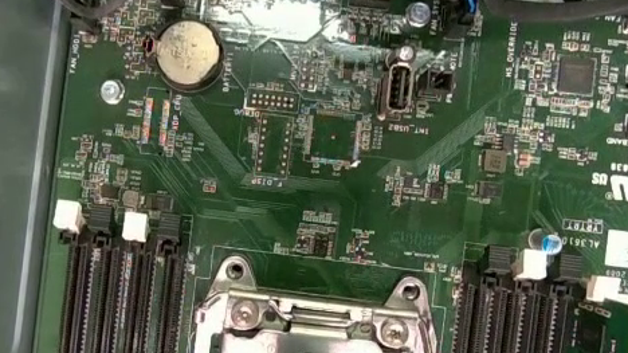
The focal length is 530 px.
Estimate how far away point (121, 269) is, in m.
0.168
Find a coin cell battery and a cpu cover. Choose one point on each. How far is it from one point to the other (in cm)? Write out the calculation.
Coin cell battery: at (188, 51), depth ≈ 16.5 cm
Cpu cover: at (305, 318), depth ≈ 16.4 cm
Difference in the image plane ≈ 9.0 cm
Depth difference = 16.5 - 16.4 = 0.1 cm
Straight-line distance = √(difference in the image plane² + depth difference²) = √(9.0² + 0.1²) = 9.0 cm
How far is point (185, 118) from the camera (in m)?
0.171
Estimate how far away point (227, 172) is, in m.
0.170
